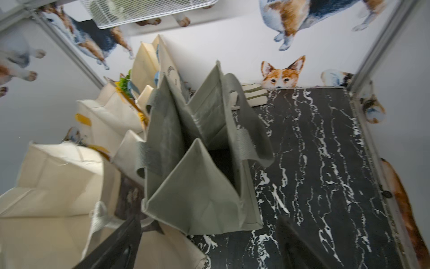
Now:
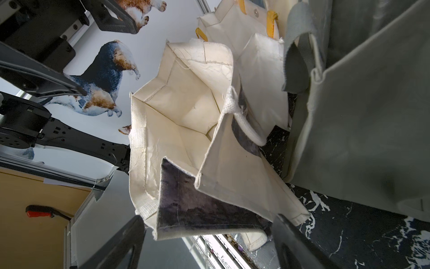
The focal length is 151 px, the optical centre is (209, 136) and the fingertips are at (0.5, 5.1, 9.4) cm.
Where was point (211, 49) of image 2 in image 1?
[86, 152]
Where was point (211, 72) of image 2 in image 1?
[92, 167]
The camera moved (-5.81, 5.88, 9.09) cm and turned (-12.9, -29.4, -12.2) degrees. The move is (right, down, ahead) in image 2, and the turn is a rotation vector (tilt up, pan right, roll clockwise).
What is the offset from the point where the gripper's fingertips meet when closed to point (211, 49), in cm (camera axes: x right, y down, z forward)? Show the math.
In image 1: (86, 152)
Lens distortion: small, but non-square pixels can throw off triangulation
Depth ≈ 24.7 cm
Right of the camera ≈ 0.4 cm
Down from the camera ≈ -13.3 cm
Offset = (right, down, depth) - fingertips = (0.4, -13.3, 24.7) - (0.5, 5.1, 9.4) = (-0.1, -18.4, 15.3) cm
If I closed now, would that point be between the fingertips? no
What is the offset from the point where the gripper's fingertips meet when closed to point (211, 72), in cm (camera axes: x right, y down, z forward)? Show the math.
In image 1: (92, 167)
Lens distortion: small, but non-square pixels can throw off triangulation
Depth ≈ 27.8 cm
Right of the camera ≈ 0.4 cm
Down from the camera ≈ -11.0 cm
Offset = (right, down, depth) - fingertips = (0.4, -11.0, 27.8) - (0.5, 5.1, 9.4) = (-0.1, -16.1, 18.4) cm
If I closed now, would that point be between the fingertips? no
